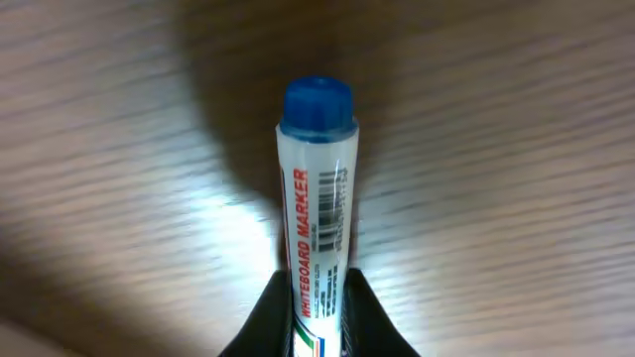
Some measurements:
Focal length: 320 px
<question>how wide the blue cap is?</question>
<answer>1.2cm</answer>
